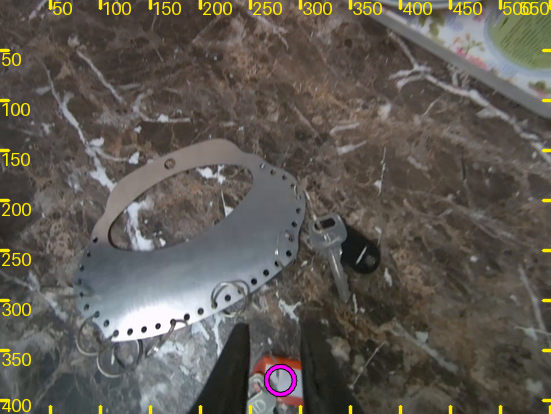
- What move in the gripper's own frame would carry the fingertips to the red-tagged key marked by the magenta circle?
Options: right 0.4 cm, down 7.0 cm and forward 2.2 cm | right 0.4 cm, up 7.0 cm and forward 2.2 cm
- right 0.4 cm, down 7.0 cm and forward 2.2 cm
